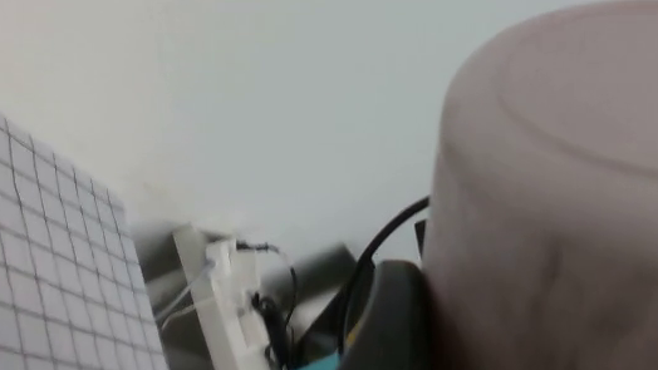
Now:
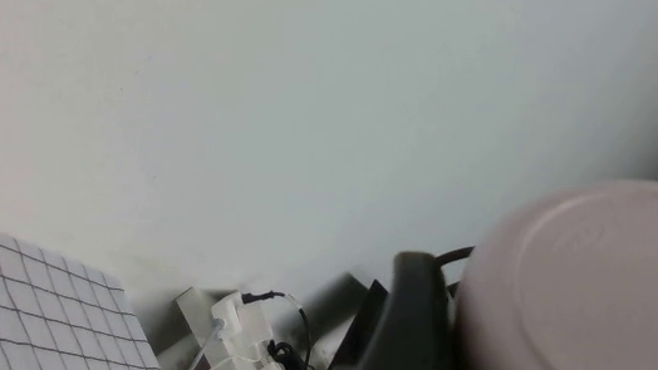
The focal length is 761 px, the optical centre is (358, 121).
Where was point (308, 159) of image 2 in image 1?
[328, 118]
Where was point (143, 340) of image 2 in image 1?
[135, 263]
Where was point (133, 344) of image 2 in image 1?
[125, 264]
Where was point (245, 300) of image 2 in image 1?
[239, 247]
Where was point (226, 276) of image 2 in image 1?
[223, 221]
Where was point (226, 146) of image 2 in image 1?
[252, 87]
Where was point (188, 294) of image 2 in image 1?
[186, 230]
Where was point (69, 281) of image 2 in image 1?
[75, 189]
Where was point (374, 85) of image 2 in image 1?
[408, 57]
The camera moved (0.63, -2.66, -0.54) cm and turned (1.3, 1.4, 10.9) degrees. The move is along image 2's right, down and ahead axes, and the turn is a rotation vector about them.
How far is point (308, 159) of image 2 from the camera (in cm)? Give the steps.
Same point in image 1: (328, 118)
Lens distortion: small
Without the rotation = (328, 118) rotated by (-1.3, -1.4, -10.9) degrees = (311, 143)
Shift in y = 143 - 159 = -16 px
Pixels from centre = 143 - 121 = 22 px
Depth = (focal length * move down - pixels from centre * move ahead) / shift = (761 * (-2.66) - 22 * (-0.54)) / (-16) = (-2024.26 - (-11.88)) / (-16) = -2012.38 / (-16) = 125.8 cm
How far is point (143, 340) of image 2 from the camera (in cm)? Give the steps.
Same point in image 1: (135, 263)
Lens distortion: small
Without the rotation = (135, 263) rotated by (-1.3, -1.4, -10.9) degrees = (147, 324)
Shift in y = 324 - 340 = -16 px
Pixels from centre = 324 - 121 = 203 px
Depth = (focal length * move down - pixels from centre * move ahead) / shift = (761 * (-2.66) - 203 * (-0.54)) / (-16) = (-2024.26 - (-109.62)) / (-16) = -1914.64 / (-16) = 119.7 cm
